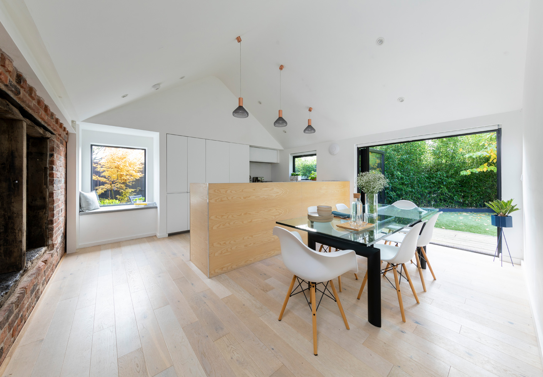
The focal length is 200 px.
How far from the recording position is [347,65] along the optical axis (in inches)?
120

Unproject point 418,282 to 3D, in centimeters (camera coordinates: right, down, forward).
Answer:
(164, 104, 227)

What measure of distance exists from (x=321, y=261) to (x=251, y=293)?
1.04 m

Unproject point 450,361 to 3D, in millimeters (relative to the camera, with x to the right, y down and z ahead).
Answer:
(1114, 1082, 1278)

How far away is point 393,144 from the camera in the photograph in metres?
4.12

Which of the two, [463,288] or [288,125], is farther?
[288,125]

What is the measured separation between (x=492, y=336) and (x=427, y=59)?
2.93 meters

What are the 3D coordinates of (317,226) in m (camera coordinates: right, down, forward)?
(0.44, 0.36, 1.94)

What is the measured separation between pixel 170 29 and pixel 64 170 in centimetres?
278

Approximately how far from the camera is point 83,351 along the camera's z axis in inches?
53.6

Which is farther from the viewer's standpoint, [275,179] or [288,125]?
[275,179]

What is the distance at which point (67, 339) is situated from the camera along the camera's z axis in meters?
1.47

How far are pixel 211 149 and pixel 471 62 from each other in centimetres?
437

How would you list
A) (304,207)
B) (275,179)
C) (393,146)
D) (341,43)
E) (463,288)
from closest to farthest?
(463,288)
(341,43)
(304,207)
(393,146)
(275,179)

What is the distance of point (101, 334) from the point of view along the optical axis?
152 cm

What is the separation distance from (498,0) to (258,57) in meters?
2.91

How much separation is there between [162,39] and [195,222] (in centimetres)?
202

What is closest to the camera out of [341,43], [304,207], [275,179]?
[341,43]

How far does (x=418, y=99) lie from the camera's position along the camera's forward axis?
314cm

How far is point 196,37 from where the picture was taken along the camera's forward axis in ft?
7.03

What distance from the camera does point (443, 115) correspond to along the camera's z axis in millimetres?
3275

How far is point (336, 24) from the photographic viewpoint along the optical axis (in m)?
2.56

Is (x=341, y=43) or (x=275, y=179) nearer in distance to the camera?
(x=341, y=43)
